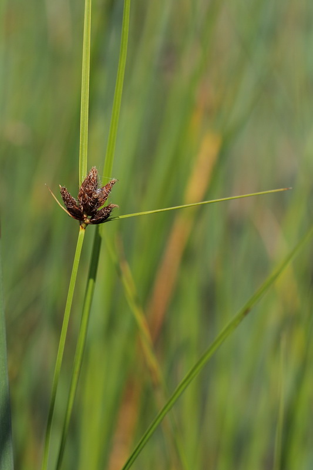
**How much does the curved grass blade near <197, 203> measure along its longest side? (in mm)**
59 millimeters

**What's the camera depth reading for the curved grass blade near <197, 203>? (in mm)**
239 millimeters

